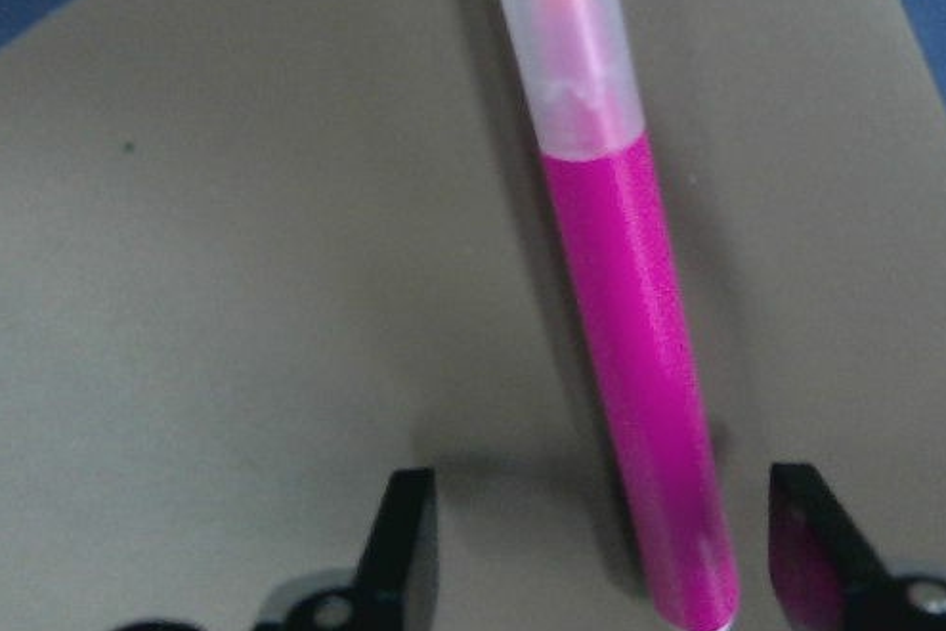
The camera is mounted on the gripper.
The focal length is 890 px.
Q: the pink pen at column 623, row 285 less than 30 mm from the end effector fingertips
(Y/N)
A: N
